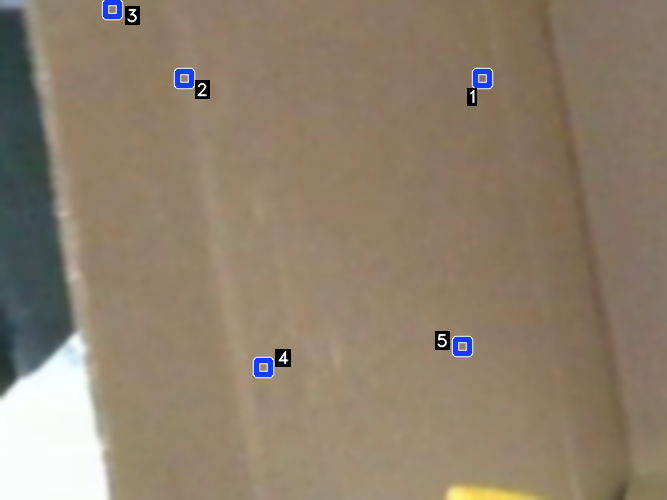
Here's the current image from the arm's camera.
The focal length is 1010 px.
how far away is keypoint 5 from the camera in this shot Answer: 21.9 cm.
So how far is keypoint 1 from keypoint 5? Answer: 6.3 cm.
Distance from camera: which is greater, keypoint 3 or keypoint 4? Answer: Keypoint 4.
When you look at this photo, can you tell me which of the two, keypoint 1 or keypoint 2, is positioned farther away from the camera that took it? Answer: Keypoint 1.
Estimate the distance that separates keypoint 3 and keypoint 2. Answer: 1.7 cm.
